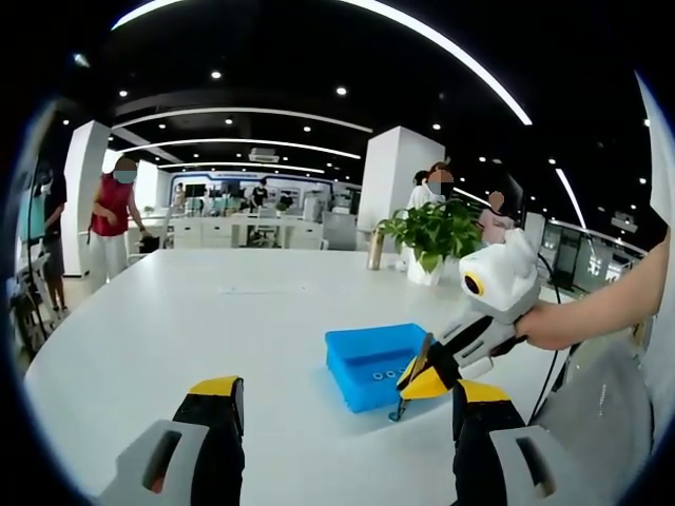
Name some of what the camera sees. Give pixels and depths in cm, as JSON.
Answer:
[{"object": "container", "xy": [369, 364], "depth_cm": 33.2}, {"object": "tweezers", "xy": [399, 411], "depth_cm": 21.9}]

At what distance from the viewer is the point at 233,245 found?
2.412m

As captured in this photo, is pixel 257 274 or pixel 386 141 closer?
pixel 257 274

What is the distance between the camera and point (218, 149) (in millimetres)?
3937

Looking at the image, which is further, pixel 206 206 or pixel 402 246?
pixel 206 206

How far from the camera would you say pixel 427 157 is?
2.920 meters

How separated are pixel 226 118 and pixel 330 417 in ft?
14.229

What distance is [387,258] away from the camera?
4.001ft

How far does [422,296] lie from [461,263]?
0.492 metres

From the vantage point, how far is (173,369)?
0.225 meters

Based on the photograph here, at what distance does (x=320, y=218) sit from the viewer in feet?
10.653

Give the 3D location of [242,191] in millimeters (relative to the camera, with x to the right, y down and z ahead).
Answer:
(-2463, -1867, 4354)

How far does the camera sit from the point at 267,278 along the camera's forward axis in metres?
0.658

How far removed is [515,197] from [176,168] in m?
6.619

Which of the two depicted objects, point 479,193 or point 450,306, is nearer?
point 450,306

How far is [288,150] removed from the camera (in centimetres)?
433.2

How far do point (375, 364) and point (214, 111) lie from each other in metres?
3.943

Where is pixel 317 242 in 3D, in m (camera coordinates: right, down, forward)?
(-0.417, -0.391, 2.781)
